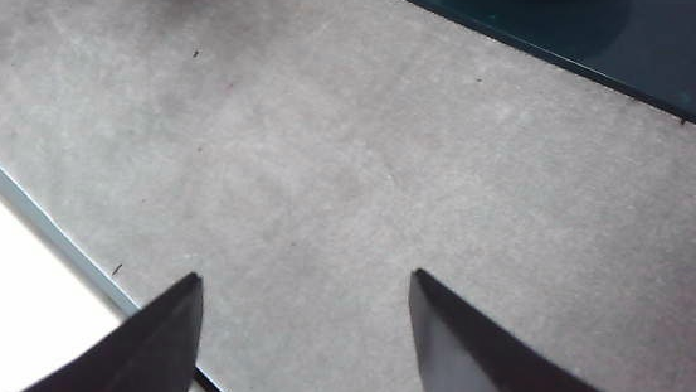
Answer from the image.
Operator: Measuring x from the photo's centre, increasing to the left, is the black tray located at x=595, y=17's horizontal error negative or positive?
Robot: negative
Operator: If the image were mirrored left to right before planning, on which side, right or left, would the black tray located at x=595, y=17 appear?
Robot: left
